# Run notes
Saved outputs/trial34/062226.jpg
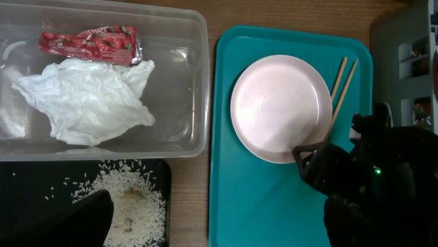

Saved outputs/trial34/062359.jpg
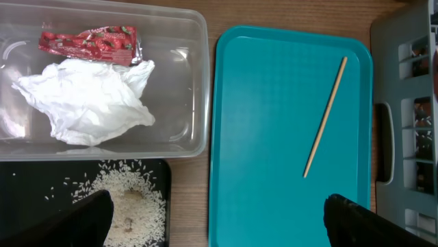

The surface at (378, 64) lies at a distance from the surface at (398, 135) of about 5.5 inches.
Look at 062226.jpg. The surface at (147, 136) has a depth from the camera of 14.4 inches.
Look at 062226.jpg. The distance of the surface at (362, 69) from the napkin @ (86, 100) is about 19.4 inches.
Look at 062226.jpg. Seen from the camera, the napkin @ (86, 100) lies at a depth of 12.8 inches.
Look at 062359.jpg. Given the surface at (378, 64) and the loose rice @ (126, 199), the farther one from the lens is the surface at (378, 64).
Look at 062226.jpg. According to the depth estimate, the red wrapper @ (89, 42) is 12.3 inches from the camera.
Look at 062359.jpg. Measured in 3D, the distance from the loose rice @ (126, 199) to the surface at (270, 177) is 9.7 inches.
